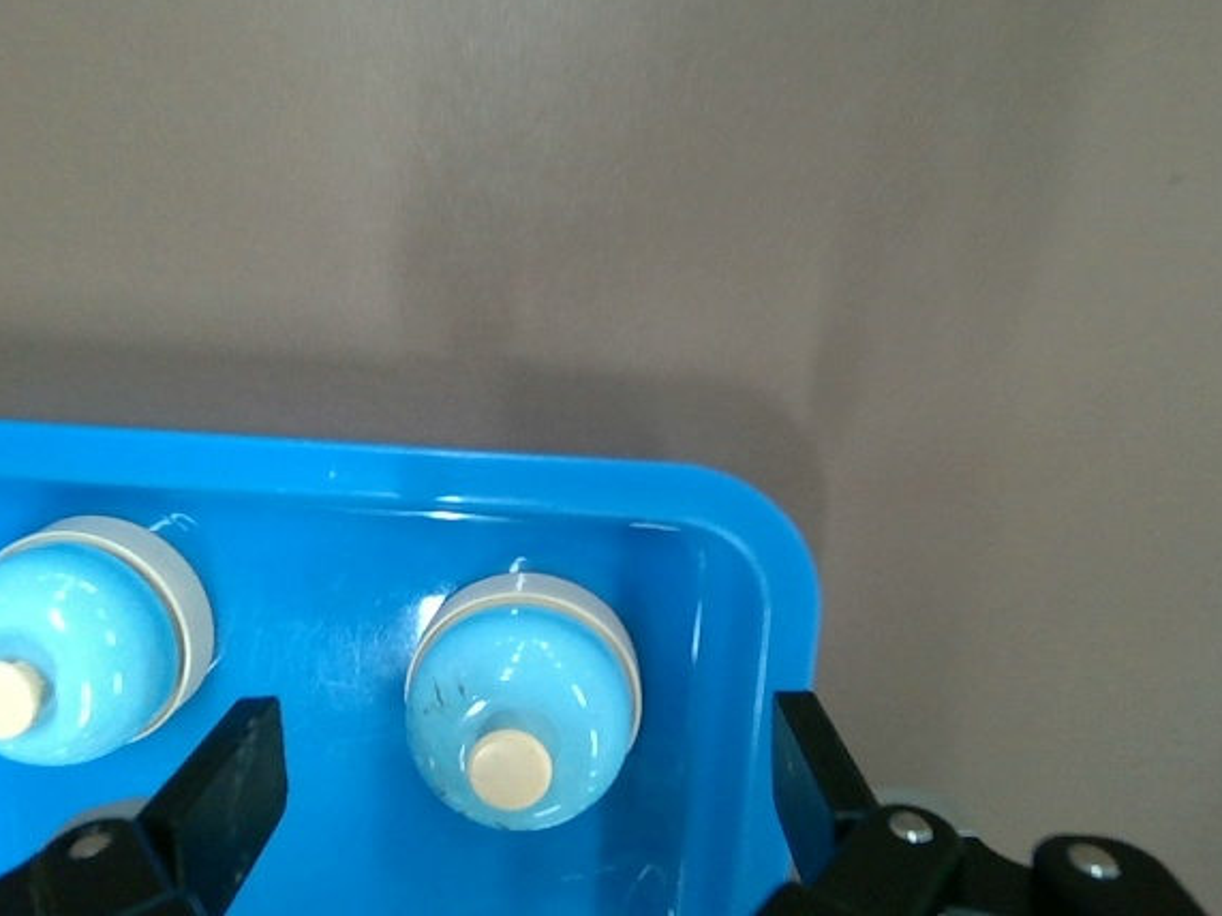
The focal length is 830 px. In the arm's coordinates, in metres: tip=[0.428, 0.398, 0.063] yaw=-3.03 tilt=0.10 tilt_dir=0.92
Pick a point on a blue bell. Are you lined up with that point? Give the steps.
Blue bell: at (518, 703)
Where the gripper would land: (546, 626)
Error right in the picture ≈ -0.006 m
Error up in the picture ≈ -0.013 m
Picture right, in the arm's axes = (cos(yaw), sin(yaw)) = (cos(-3.03), sin(-3.03)) = (-0.994, -0.111)
Picture up, in the arm's axes = (-sin(yaw), cos(yaw)) = (0.111, -0.994)
Move = error right · picture right + error up · picture up = -0.006 · (-0.994, -0.111) + (-0.013) · (0.111, -0.994) = (0.005, 0.014) m
New position = tip + move = (0.428, 0.398) + (0.005, 0.014) = (0.433, 0.412) m
Distance to move = √(0.005² + 0.014²) = 0.015 m
Lined up (within 0.02 m)? 0.015 < 0.02, so yes
